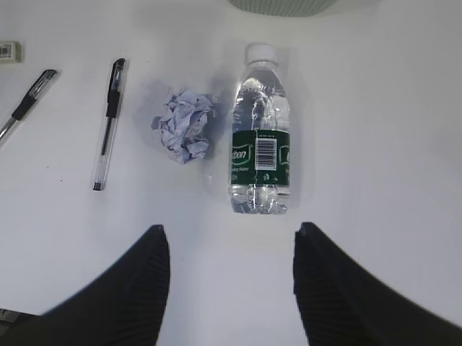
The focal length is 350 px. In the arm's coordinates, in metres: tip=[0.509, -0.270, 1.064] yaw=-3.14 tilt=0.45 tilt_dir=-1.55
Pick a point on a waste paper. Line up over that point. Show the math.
Waste paper: at (185, 126)
Spot straight below the gripper: (226, 188)
Gap right in the image ≈ -0.040 m
Gap up in the image ≈ 0.063 m
Image right, in the arm's axes = (cos(yaw), sin(yaw)) = (cos(-3.14), sin(-3.14)) = (-1.000, -0.002)
Image up, in the arm's axes = (-sin(yaw), cos(yaw)) = (0.002, -1.000)
Move = gap right × image right + gap up × image up = -0.040 × (-1.000, -0.002) + 0.063 × (0.002, -1.000) = (0.040, -0.063) m
Goal = tip + move = (0.509, -0.270) + (0.040, -0.063) = (0.549, -0.333) m
Length of the move = √(0.040² + (-0.063)²) = 0.075 m
Already lined up (within 0.02 m)? 0.075 ≥ 0.02, so no
